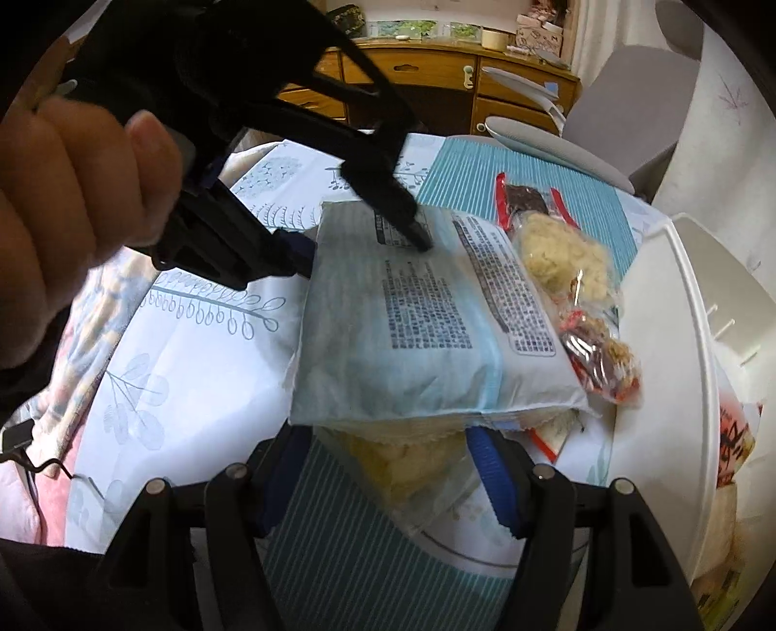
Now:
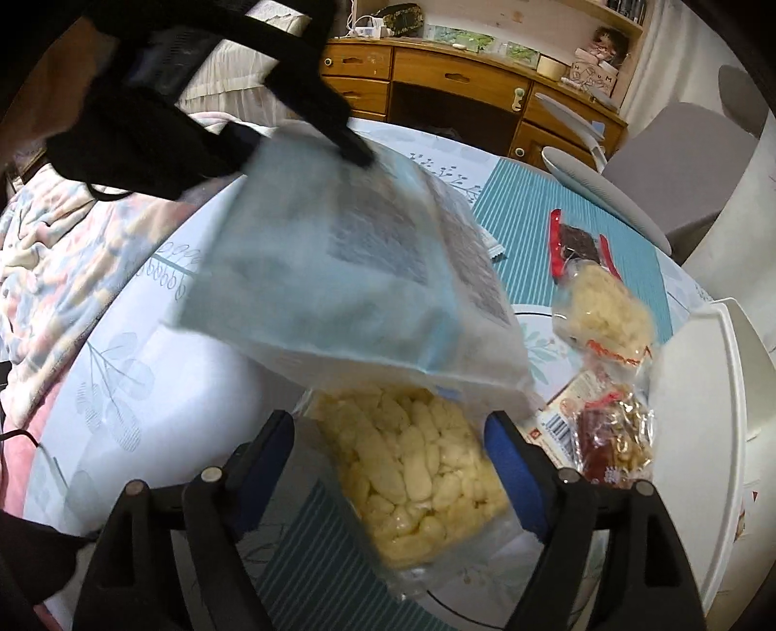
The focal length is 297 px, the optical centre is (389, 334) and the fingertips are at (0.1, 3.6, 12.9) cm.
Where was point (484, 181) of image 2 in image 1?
[430, 163]
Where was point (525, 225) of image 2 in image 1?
[471, 194]
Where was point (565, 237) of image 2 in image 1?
[509, 195]
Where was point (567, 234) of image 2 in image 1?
[511, 192]
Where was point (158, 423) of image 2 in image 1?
[180, 422]
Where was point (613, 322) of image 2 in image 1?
[560, 260]
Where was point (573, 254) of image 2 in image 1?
[516, 208]
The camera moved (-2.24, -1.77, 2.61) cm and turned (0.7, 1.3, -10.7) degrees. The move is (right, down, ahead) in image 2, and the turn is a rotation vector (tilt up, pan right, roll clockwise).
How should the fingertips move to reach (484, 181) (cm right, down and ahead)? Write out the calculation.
Match in image 1: (430, 163)
Lens distortion: too large to triangulate
Depth by eye ≈ 25.1 cm
Right of the camera ≈ 9.2 cm
Down from the camera ≈ -14.9 cm
From the fingertips = (right, down, depth) - fingertips = (9.2, -14.9, 25.1) - (0.1, 3.6, 12.9) = (9.1, -18.5, 12.2) cm
Between the fingers? no
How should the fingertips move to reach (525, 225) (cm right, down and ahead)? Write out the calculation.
Match in image 1: (471, 194)
Lens distortion: too large to triangulate
Depth by eye ≈ 22.2 cm
Right of the camera ≈ 11.6 cm
Down from the camera ≈ -9.2 cm
From the fingertips = (right, down, depth) - fingertips = (11.6, -9.2, 22.2) - (0.1, 3.6, 12.9) = (11.5, -12.8, 9.3) cm
Between the fingers? no
